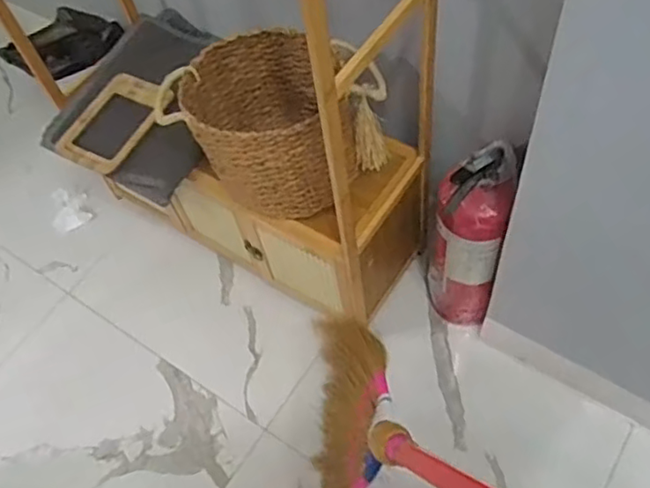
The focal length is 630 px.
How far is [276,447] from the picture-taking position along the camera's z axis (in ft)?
4.142

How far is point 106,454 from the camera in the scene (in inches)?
50.83

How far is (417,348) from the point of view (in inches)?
53.85

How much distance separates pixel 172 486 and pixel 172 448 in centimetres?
7.2

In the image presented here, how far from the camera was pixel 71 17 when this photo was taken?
1586 mm

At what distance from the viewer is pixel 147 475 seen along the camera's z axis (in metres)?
1.261

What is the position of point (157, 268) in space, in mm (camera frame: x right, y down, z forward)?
(-399, 58, 1507)

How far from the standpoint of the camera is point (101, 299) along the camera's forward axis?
58.73 inches

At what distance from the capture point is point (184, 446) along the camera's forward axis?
128.5 cm

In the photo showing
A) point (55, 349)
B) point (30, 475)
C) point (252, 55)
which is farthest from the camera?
point (55, 349)

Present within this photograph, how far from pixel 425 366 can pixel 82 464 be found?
732 millimetres

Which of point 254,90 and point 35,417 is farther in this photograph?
point 35,417

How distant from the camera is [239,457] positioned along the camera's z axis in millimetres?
1266

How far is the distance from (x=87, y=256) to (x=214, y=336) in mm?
406

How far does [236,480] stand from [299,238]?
50.4 cm

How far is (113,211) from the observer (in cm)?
158.8

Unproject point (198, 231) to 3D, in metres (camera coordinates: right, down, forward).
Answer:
(-0.290, -0.029, 1.454)

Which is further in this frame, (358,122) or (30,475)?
(30,475)

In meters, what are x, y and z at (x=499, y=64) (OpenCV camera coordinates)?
(0.278, -0.285, 1.007)

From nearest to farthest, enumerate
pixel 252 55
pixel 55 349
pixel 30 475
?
pixel 252 55
pixel 30 475
pixel 55 349

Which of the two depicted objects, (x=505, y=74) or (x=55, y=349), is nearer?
(x=505, y=74)

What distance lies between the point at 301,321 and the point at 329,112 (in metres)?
0.694

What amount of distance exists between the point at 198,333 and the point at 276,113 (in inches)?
20.47
